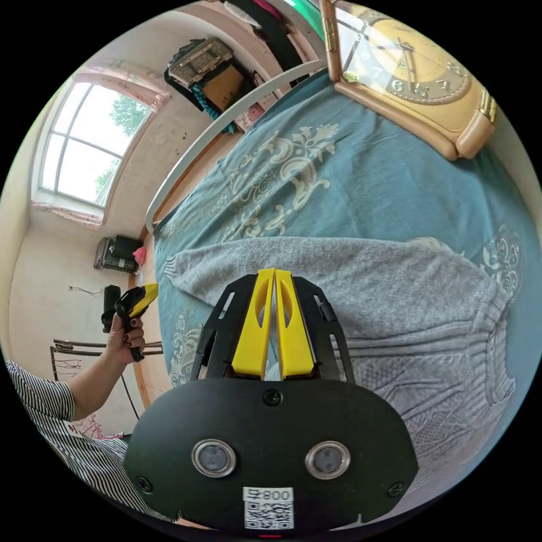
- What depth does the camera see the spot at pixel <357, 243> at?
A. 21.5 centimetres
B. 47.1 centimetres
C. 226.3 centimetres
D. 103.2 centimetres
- A.
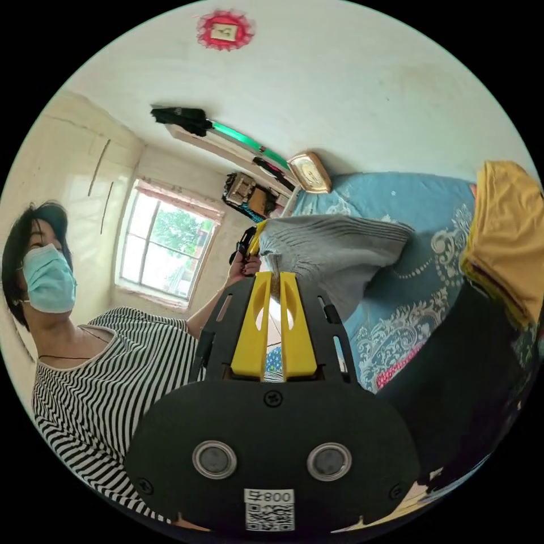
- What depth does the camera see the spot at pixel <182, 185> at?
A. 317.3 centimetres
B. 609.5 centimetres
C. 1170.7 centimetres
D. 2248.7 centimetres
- A.
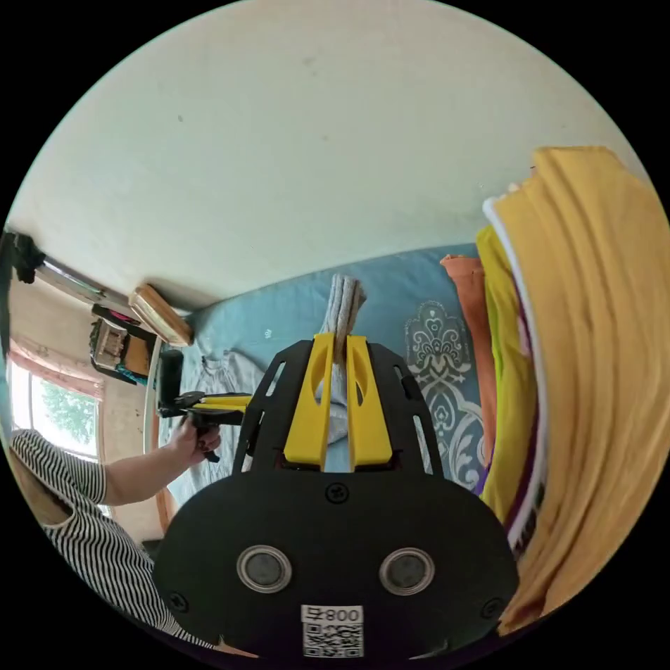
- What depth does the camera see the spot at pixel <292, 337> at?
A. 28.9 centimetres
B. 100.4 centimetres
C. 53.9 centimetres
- C.
